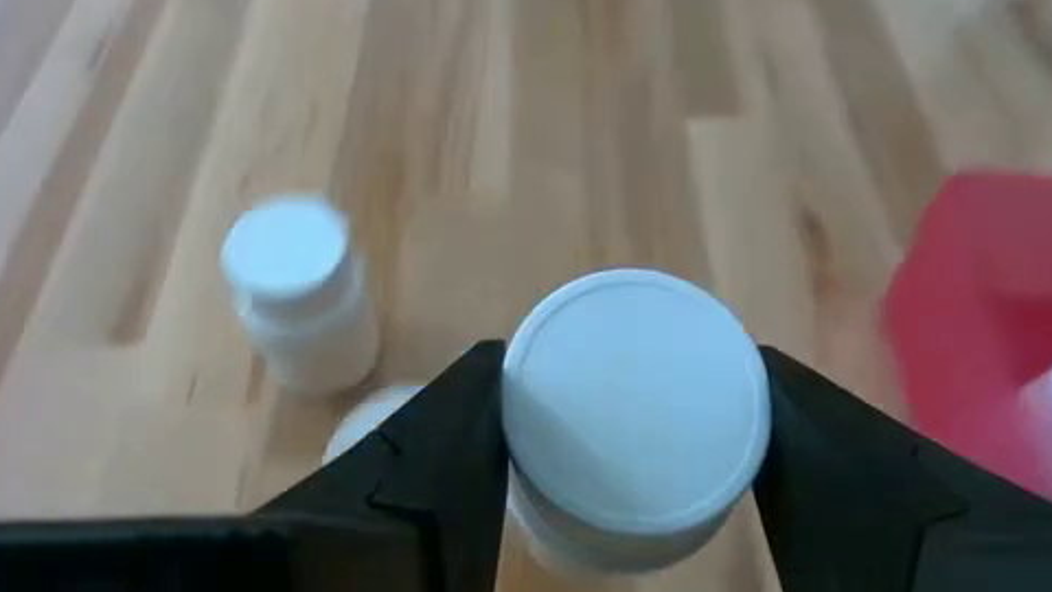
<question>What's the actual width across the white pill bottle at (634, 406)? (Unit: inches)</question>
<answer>1.3</answer>
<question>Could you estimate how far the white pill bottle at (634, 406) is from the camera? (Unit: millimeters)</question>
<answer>90</answer>
